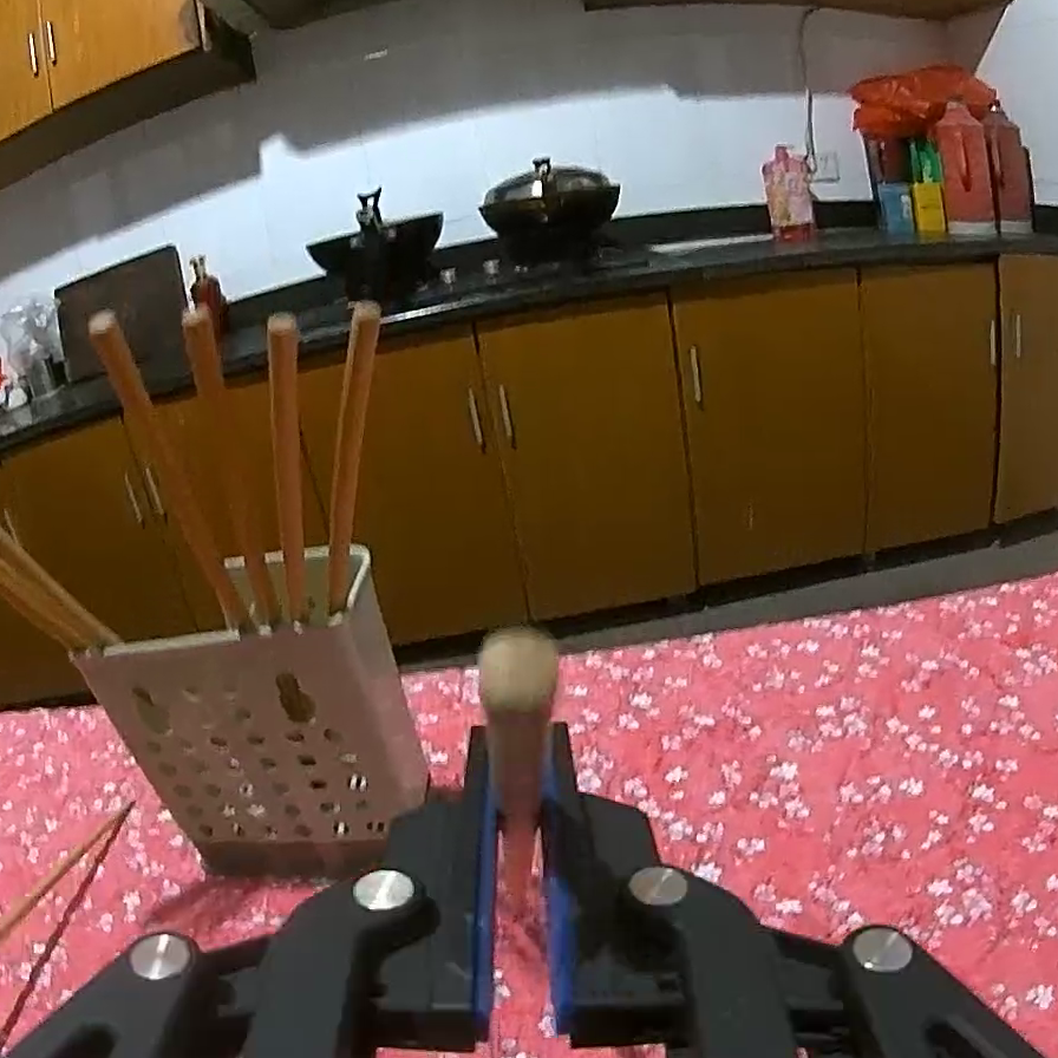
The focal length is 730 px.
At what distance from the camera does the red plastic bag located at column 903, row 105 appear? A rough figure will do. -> 141cm
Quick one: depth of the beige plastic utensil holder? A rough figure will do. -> 29cm
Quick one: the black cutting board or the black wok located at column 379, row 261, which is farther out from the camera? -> The black cutting board
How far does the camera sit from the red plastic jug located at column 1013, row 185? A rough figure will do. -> 136cm
